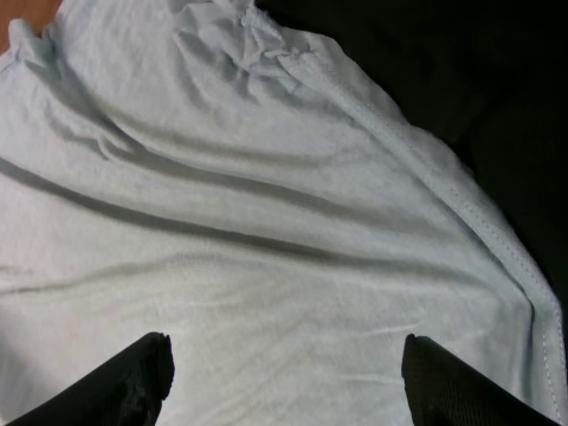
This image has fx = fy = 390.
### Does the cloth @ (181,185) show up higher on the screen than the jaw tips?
yes

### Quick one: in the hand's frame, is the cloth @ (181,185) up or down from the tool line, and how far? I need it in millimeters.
down: 23 millimeters

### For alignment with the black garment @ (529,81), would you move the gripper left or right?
right

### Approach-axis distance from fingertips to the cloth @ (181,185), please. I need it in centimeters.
about 17.9 centimeters

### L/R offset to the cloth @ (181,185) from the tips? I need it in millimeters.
left: 75 millimeters

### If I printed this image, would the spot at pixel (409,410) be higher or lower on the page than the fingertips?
lower

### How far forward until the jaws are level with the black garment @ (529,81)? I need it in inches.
about 3.3 inches

